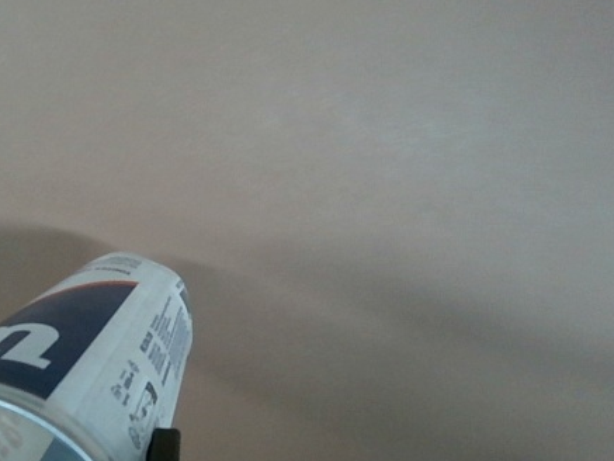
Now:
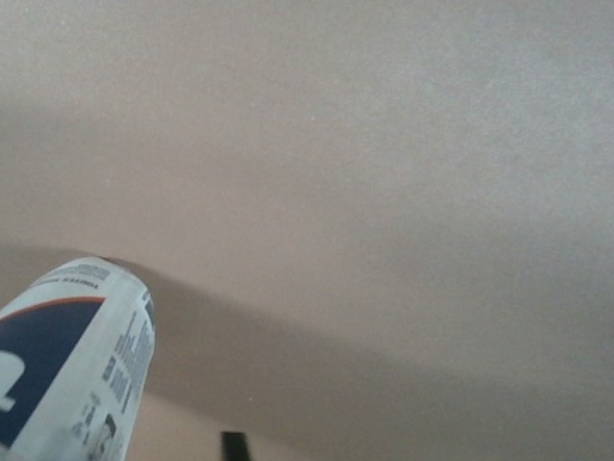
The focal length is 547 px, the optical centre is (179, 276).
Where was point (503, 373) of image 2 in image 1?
[341, 345]
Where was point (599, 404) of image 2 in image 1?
[402, 365]
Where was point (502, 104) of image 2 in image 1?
[340, 148]
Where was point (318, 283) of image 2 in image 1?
[209, 277]
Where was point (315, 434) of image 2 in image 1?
[205, 399]
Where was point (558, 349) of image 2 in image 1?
[376, 326]
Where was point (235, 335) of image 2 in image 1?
hidden
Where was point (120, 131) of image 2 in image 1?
[52, 149]
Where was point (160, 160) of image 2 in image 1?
[86, 175]
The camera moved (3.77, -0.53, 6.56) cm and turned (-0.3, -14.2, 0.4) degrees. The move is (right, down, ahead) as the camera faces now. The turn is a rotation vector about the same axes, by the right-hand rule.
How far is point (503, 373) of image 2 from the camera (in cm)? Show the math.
In image 1: (341, 345)
Lens distortion: small
With the camera's turn undone = (341, 345) rotated by (0.3, 14.2, -0.4) degrees = (504, 348)
Shift in y = 348 − 373 = -25 px
Pixels from centre = 348 − 276 = 72 px
Depth = (focal length × move down − pixels from centre × move ahead) / shift = (547 × (-0.53) − 72 × 6.56) / (-25) = (-289.91 − 472.32) / (-25) = -762.23 / (-25) = 30.5 cm
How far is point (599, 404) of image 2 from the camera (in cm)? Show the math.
In image 1: (402, 365)
Lens distortion: small
With the camera's turn undone = (402, 365) rotated by (0.3, 14.2, -0.4) degrees = (582, 373)
Shift in y = 373 − 404 = -31 px
Pixels from centre = 373 − 276 = 97 px
Depth = (focal length × move down − pixels from centre × move ahead) / shift = (547 × (-0.53) − 97 × 6.56) / (-31) = (-289.91 − 636.32) / (-31) = -926.23 / (-31) = 29.9 cm
